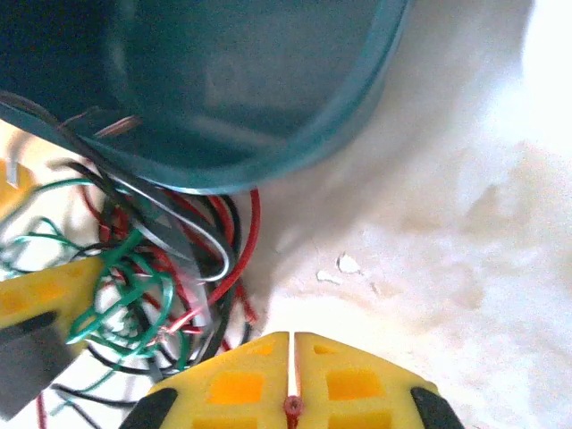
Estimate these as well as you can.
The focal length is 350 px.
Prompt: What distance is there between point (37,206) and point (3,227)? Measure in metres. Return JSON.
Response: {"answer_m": 0.033}

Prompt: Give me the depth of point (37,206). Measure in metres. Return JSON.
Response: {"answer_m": 0.211}

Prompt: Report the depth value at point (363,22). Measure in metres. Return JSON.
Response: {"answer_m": 0.135}

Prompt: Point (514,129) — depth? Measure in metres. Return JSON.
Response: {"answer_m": 0.119}

